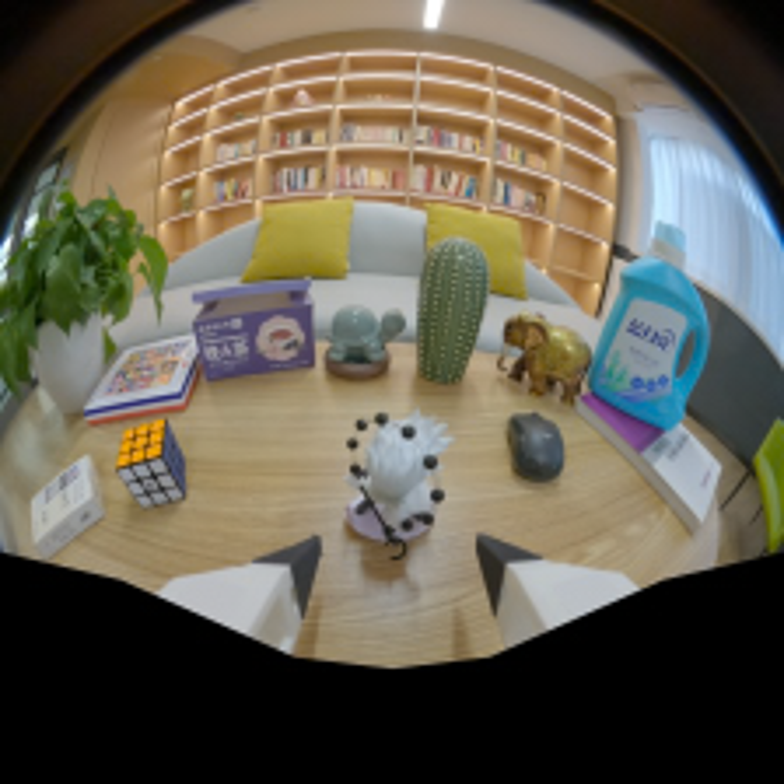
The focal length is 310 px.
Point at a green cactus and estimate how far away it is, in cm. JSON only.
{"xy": [456, 274], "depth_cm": 30.9}
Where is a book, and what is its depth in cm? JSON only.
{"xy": [642, 446], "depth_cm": 27.0}
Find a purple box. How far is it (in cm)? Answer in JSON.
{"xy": [250, 327], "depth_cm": 34.7}
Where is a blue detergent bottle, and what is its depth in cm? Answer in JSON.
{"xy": [645, 330], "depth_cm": 27.0}
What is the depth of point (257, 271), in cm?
98.4
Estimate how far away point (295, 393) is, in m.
0.355
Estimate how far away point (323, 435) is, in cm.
29.9
